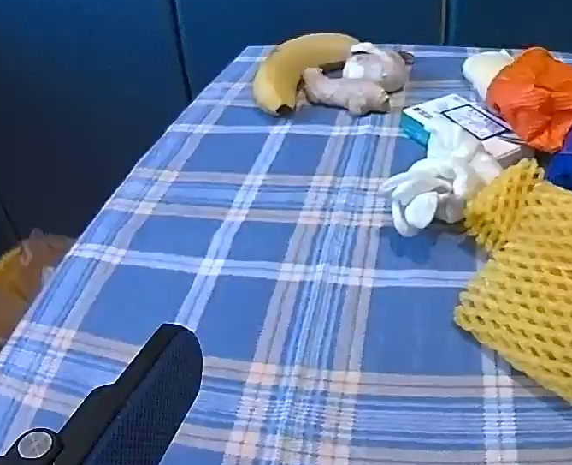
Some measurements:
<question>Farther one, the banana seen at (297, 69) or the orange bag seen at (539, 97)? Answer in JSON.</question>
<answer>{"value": "banana"}</answer>
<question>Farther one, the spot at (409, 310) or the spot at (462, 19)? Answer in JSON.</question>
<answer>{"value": "spot at (462, 19)"}</answer>
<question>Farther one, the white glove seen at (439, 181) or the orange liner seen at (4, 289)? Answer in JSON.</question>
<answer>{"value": "orange liner"}</answer>
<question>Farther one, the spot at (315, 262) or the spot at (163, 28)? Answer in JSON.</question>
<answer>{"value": "spot at (163, 28)"}</answer>
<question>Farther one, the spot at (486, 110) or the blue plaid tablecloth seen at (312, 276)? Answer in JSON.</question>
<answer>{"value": "spot at (486, 110)"}</answer>
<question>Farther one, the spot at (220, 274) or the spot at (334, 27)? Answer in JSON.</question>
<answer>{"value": "spot at (334, 27)"}</answer>
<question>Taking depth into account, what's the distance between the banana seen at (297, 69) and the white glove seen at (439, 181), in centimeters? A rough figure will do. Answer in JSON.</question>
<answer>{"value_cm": 22}</answer>
